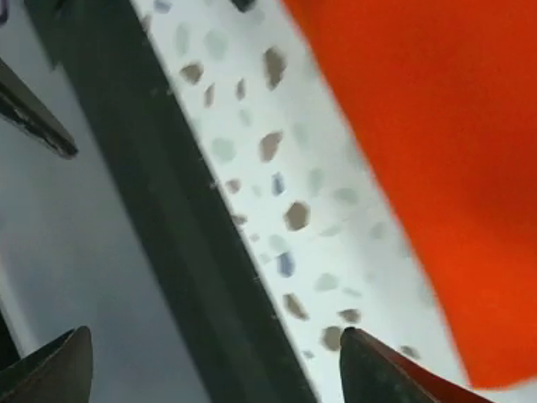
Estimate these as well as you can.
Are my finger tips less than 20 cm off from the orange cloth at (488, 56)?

yep

